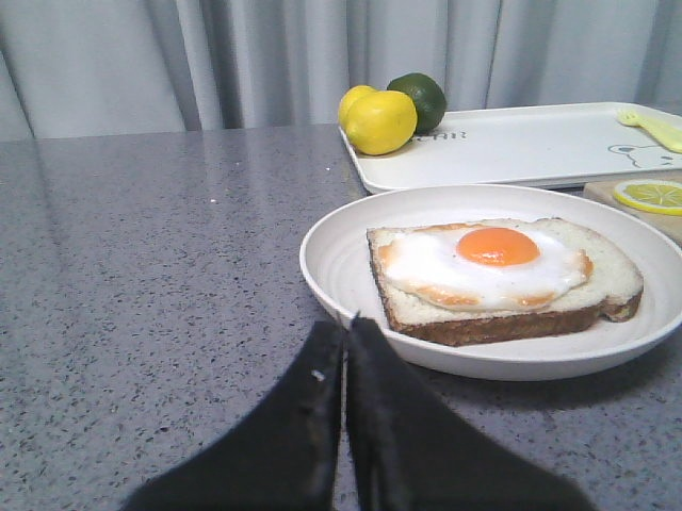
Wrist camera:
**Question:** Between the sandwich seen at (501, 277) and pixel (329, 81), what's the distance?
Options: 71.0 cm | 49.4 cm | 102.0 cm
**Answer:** 49.4 cm

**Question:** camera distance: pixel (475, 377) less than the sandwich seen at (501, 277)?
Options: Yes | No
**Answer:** Yes

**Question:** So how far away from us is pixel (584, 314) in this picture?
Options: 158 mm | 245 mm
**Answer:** 245 mm

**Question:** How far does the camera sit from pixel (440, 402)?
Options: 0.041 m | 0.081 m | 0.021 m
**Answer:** 0.081 m

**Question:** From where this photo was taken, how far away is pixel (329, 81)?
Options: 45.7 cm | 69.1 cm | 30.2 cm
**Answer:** 69.1 cm

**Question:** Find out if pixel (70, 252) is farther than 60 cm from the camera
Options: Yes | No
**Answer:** No

